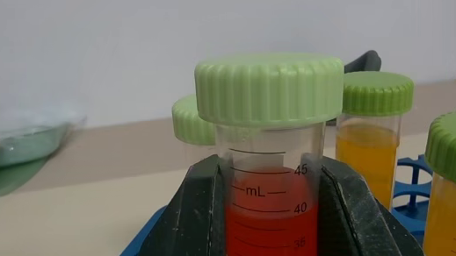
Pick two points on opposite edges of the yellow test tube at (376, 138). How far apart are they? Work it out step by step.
Physical size ≈ 2.8 cm
Edges: (336, 131), (399, 142)
Size in the image = √((399 - 336)² + (142 - 131)²) = 64 px
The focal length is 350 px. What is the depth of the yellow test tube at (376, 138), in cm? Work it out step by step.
Distance = focal length × physical size / size in the image = 350 × 2.8 / 64 = 15.3 cm
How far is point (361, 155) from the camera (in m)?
0.15
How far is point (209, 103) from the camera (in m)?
0.07
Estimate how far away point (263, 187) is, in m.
0.08
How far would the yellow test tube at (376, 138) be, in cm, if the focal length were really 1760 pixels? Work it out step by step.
Distance = focal length × physical size / size in the image = 1760 × 2.8 / 64 = 77.0 cm
